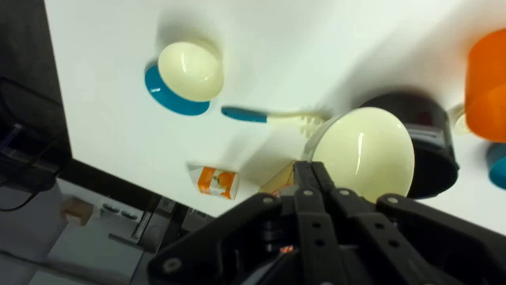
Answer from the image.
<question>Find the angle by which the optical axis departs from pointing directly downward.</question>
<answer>55°.</answer>
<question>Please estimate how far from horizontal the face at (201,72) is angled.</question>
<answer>15°.</answer>
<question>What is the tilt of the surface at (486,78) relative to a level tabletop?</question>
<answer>84°.</answer>
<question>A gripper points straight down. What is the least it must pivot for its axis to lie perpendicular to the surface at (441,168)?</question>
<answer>34°.</answer>
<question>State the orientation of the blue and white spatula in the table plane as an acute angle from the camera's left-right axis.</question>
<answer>8°.</answer>
